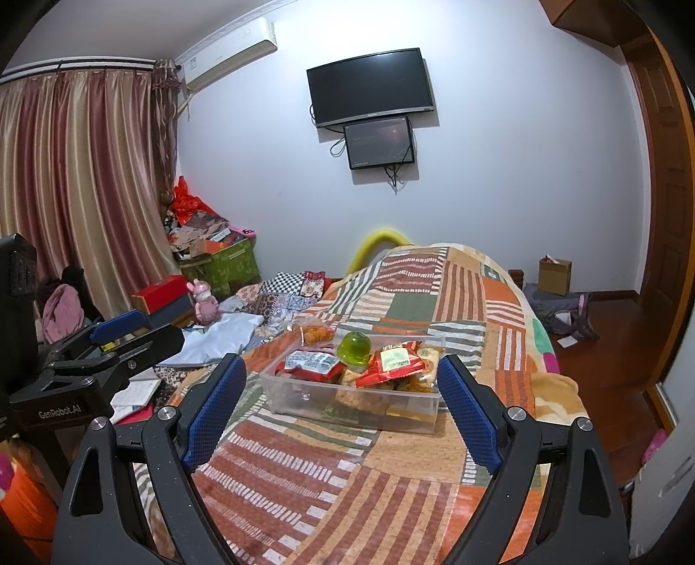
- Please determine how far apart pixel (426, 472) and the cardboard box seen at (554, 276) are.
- 142.3 cm
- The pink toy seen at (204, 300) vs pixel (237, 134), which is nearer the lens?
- the pink toy seen at (204, 300)
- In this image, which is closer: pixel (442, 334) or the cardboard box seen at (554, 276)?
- pixel (442, 334)
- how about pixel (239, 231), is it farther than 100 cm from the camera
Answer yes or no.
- yes
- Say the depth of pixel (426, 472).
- 24.4 cm
